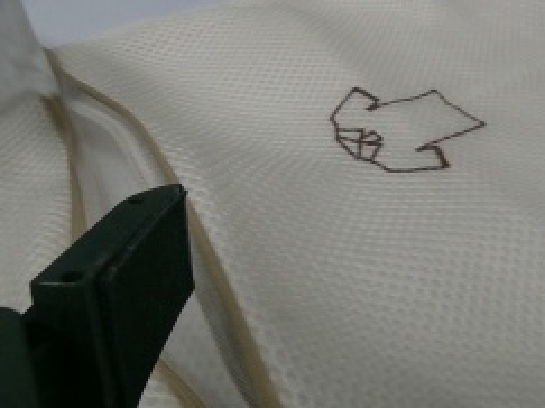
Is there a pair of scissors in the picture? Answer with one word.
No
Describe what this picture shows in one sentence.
A dark gripper part is next to white mesh fabric with tan edging and a dark outline design on it.
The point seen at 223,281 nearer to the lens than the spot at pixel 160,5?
Yes.
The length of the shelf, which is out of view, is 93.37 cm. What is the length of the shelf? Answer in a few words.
93.37 cm
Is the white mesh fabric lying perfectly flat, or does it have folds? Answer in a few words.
It has folds
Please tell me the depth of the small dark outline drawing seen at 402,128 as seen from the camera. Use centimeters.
20.6
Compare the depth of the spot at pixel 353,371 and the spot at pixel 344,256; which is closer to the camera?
spot at pixel 353,371
